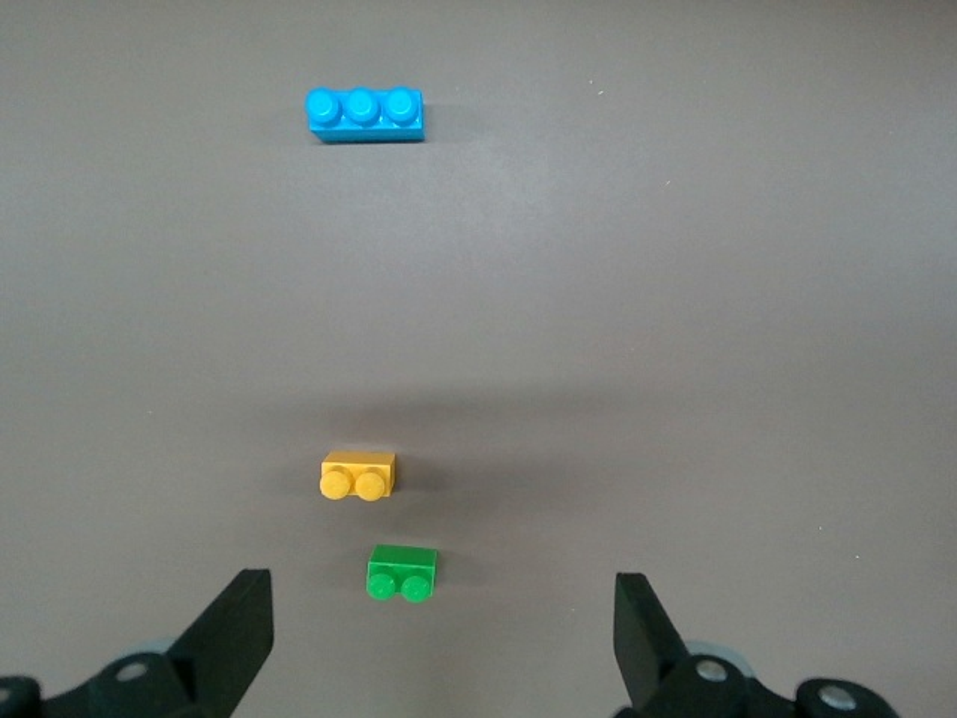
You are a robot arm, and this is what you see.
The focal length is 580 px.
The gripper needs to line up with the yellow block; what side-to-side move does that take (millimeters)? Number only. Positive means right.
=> -96
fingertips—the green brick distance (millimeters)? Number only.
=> 401
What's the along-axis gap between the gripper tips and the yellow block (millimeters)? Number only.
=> 348
